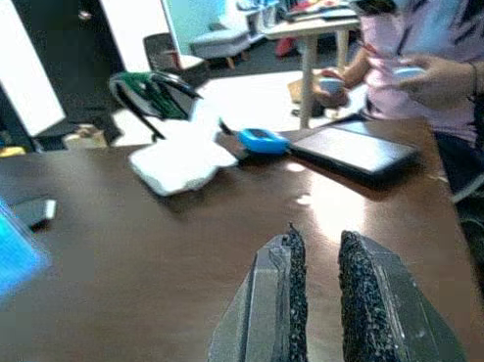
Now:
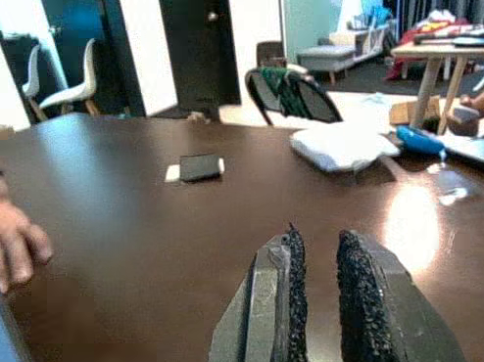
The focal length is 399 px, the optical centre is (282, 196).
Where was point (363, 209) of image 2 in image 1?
[184, 241]
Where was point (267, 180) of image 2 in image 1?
[93, 220]
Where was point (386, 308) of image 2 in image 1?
on the gripper
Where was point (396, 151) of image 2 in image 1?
[233, 161]
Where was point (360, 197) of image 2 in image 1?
[186, 224]
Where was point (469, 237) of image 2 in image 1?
hidden
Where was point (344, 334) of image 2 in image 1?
on the gripper
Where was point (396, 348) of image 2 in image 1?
on the gripper
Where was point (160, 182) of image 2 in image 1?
out of view
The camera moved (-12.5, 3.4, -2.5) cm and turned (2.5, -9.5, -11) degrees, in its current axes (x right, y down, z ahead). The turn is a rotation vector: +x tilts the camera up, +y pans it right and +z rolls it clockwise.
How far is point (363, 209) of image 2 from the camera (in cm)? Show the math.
Same point in image 1: (184, 241)
Lens distortion: small
Corrected for the turn = (184, 241) rotated by (-2.5, 9.5, 11) degrees = (243, 244)
Parallax in x = 243 - 363 = -120 px
Pixels from centre = 243 - 282 = -39 px
Depth = (focal length * move right - pixels from centre * move ahead) / parallax = (399 * (-12.5) - (-39) * (-2.5)) / (-120) = (-4987.5 - 97.5) / (-120) = -5085 / (-120) = 42.4 cm
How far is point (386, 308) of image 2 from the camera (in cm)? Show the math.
Same point in image 1: it moves with the camera, so can't triangulate
Depth: about 7.7 cm
